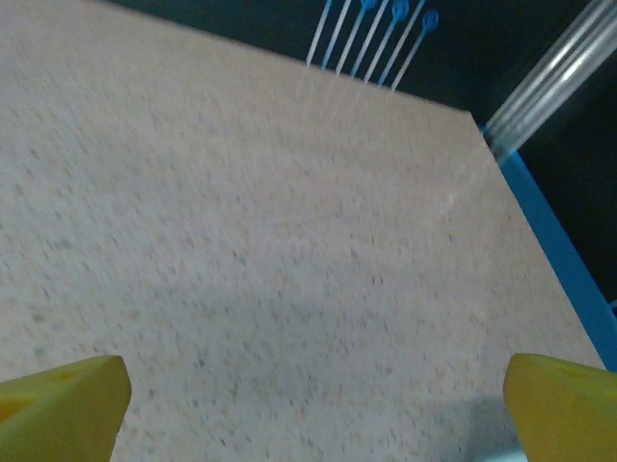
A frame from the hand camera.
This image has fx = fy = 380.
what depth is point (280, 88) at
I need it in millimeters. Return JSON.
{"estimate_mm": 379}
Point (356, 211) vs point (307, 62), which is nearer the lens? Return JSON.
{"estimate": "point (356, 211)"}
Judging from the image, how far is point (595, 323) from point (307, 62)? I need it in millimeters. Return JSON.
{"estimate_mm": 397}
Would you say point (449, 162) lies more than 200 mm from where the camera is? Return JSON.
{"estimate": true}
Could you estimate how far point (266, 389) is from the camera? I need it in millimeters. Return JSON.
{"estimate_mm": 200}
